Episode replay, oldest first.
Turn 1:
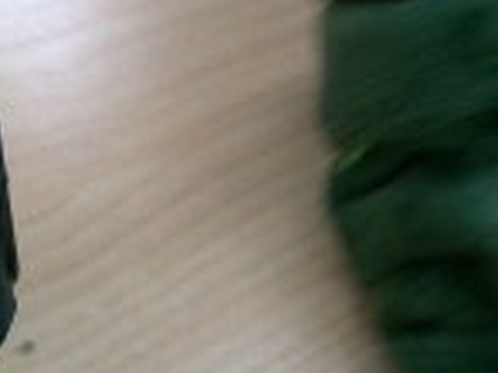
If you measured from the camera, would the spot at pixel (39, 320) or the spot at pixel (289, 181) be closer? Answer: spot at pixel (39, 320)
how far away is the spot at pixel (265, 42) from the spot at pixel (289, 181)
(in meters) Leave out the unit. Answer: 0.062
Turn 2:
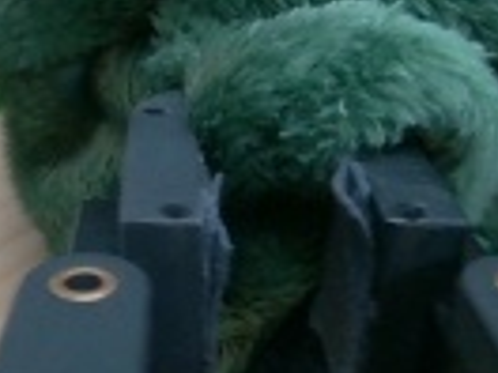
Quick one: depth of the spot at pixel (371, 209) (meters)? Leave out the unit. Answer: 0.084
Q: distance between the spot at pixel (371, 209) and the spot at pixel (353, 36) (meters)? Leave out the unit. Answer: 0.021
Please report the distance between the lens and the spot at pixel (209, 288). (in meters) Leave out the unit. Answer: 0.084
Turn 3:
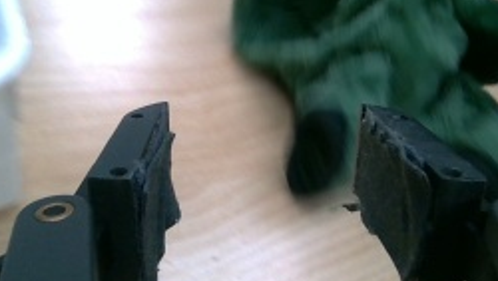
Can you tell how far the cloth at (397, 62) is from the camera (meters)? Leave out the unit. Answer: 0.234
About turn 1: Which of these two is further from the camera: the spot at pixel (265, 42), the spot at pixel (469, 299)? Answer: spot at pixel (265, 42)
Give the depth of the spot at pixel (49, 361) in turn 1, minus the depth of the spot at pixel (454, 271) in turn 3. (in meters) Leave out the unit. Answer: 0.086
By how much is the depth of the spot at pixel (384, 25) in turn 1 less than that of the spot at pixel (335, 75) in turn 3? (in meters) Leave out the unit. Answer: 0.080
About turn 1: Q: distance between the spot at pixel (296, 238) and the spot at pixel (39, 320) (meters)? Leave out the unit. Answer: 0.065
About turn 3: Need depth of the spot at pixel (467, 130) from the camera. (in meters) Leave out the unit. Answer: 0.228
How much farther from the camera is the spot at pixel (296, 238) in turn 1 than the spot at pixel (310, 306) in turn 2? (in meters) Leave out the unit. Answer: 0.092
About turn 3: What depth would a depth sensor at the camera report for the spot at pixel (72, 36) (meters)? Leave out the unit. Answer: 0.248
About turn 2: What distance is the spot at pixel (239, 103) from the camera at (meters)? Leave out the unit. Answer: 0.095
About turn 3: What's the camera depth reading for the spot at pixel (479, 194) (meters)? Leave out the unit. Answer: 0.075
